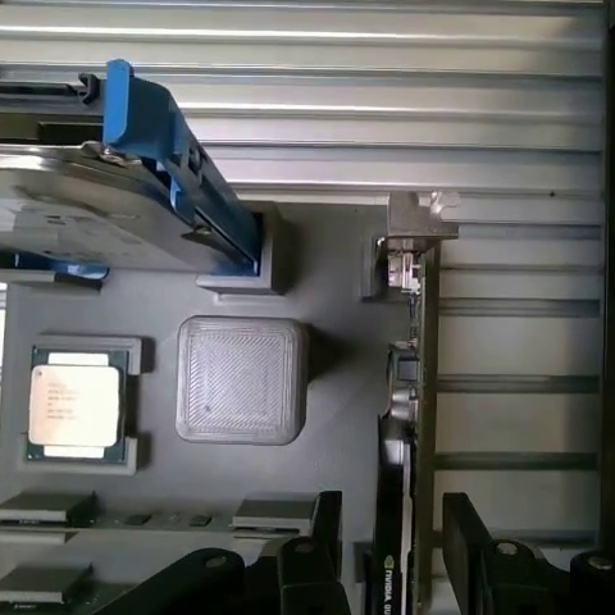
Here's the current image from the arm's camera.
Estimate depth: the processor chip. Give it in inches. No need to be exact. Tell me briefly.
Roughly 9 in.
Would the processor chip make it through a 3.9 in-wide passage? Yes or no?
Yes.
